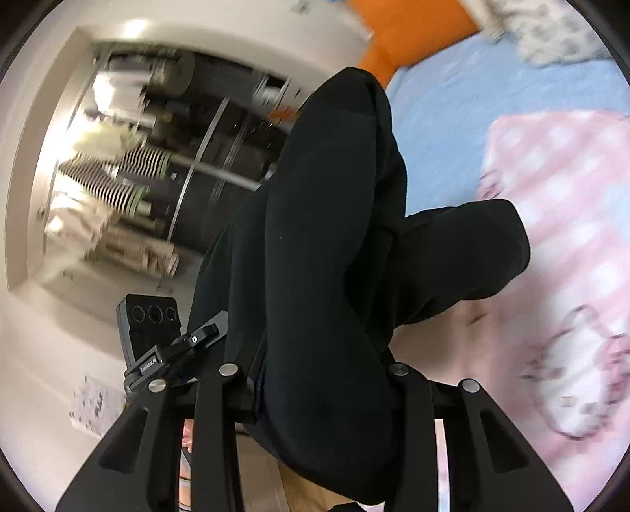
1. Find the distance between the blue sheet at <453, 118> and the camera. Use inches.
Roughly 14.2in.
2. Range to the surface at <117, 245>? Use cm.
Roughly 181.3cm.
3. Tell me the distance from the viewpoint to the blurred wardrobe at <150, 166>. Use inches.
Roughly 64.3in.
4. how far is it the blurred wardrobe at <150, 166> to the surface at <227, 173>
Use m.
Roughly 0.810m.
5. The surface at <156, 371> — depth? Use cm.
Roughly 14.5cm.
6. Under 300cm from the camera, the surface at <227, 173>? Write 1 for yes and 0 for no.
1
